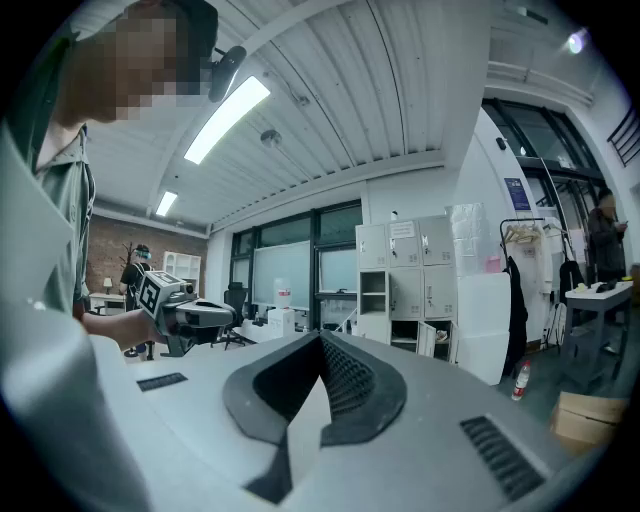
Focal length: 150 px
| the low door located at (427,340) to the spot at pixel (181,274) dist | 492.2cm |
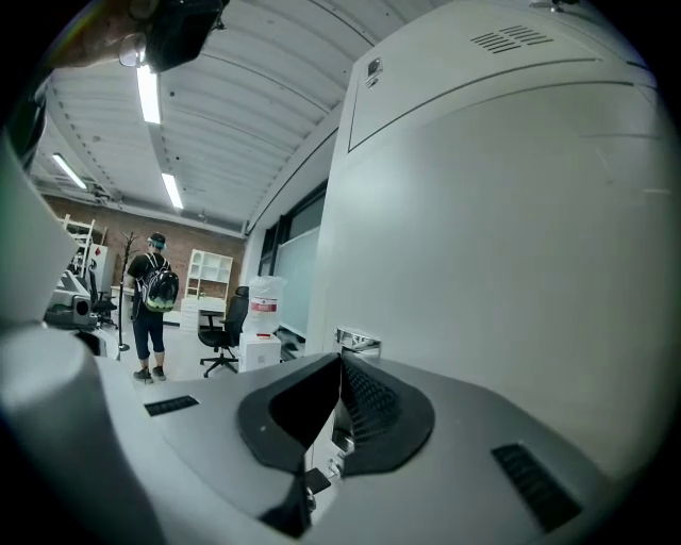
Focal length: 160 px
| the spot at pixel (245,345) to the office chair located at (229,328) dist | 118.6cm |
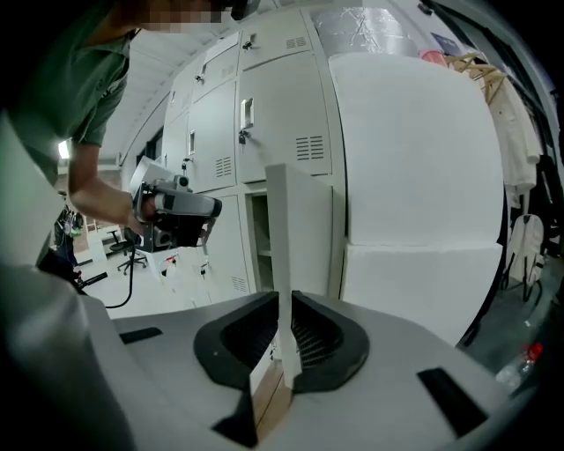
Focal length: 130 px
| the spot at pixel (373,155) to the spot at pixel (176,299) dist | 152.9cm |
